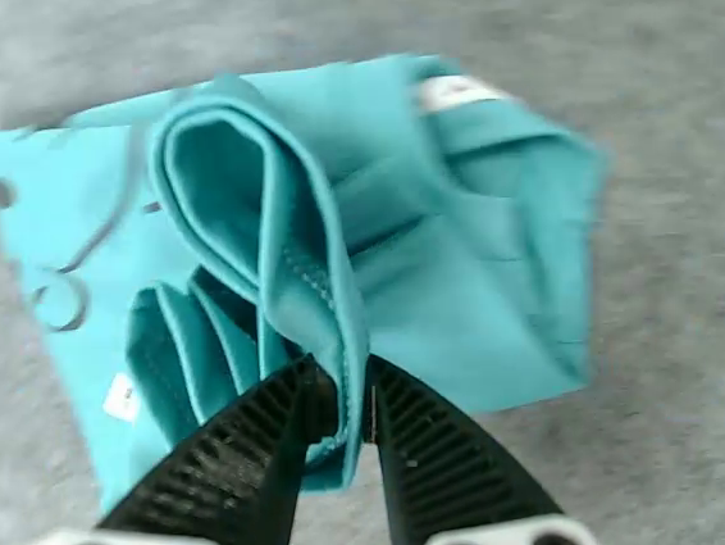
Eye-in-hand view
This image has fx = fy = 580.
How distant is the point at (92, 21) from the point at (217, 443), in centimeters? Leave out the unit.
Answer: 14.6
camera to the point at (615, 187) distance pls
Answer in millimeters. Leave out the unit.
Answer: 191
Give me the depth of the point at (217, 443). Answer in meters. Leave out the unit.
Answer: 0.096
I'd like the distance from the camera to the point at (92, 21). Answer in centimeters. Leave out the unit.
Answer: 17.9
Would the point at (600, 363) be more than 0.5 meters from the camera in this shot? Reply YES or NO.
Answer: NO
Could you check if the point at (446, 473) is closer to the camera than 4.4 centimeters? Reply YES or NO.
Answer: NO
